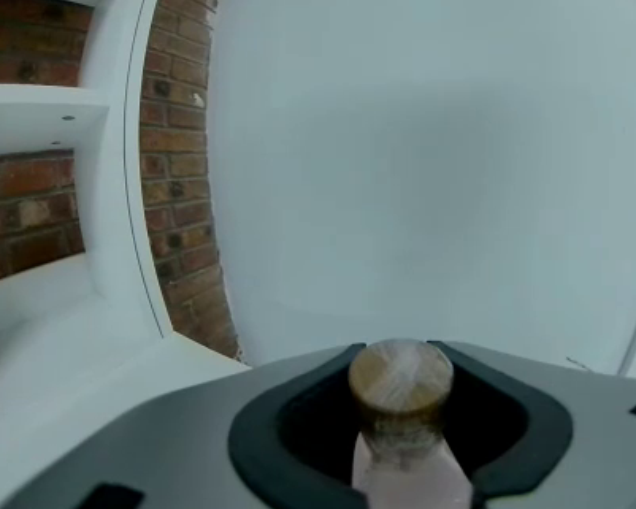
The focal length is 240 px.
**Judging by depth only, is the point at [465, 153] nearer to the viewer than the point at [302, 32]?**
yes

**Would you say the point at [359, 145] or the point at [522, 178] is farther from the camera?**
the point at [359, 145]

**How far away does the point at [444, 194] sit from the point where this was shot?**
35.4 centimeters

**For this image, determine the depth of the point at [230, 317].**
72.1 centimeters

**what's the real distance the point at [522, 178] to the point at [219, 184]**
66.1 centimeters

